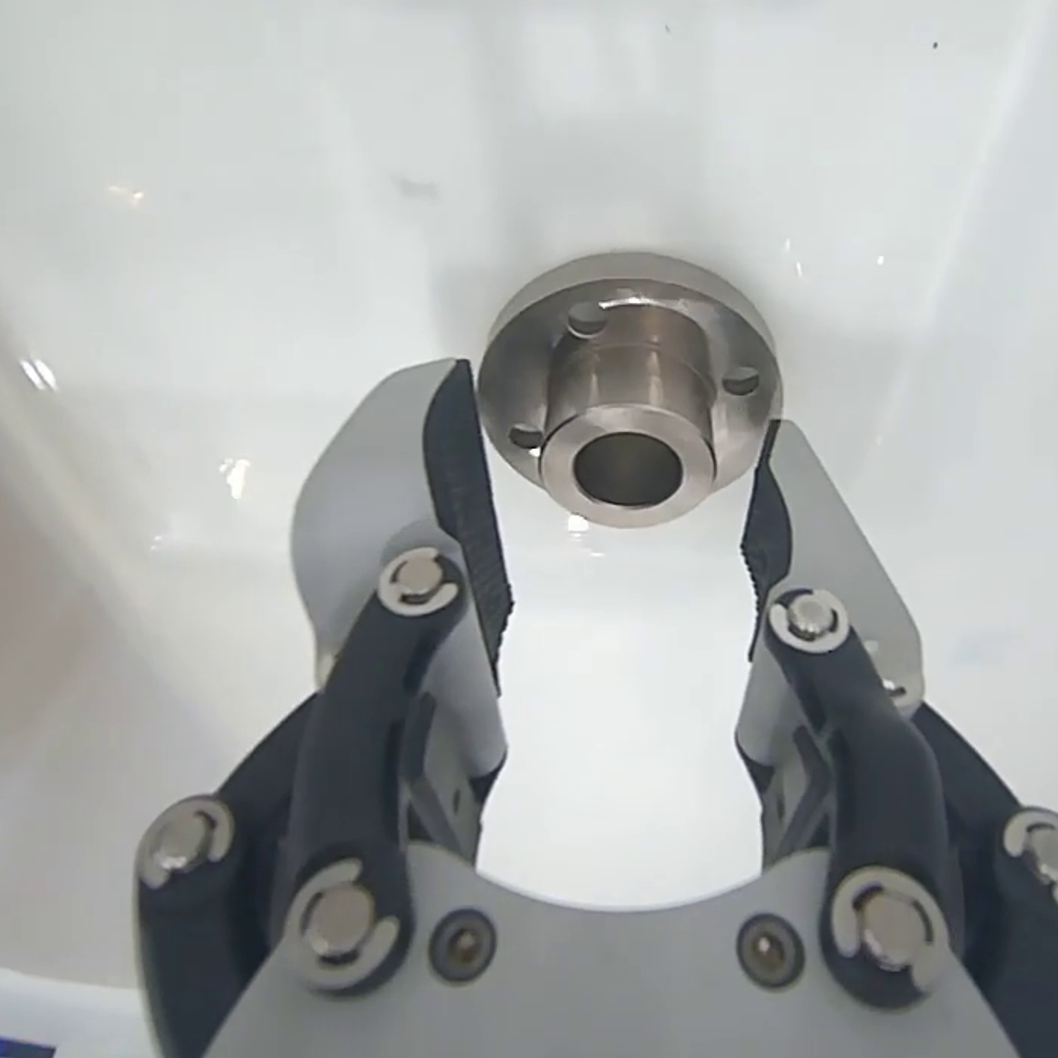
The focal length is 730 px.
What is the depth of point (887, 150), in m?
0.110
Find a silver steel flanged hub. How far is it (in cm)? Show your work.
Location: (626, 320)
Edge pixels: (510, 463), (751, 305)
Apparent span = √((751 − 510)² + (463 − 305)²) = 288 px
Physical span ≈ 5.2 cm
Depth = focal length × physical span ÷ apparent span = 730 × 5.2 ÷ 288 = 13.2 cm
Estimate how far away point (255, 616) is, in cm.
19.5
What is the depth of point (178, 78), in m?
0.104
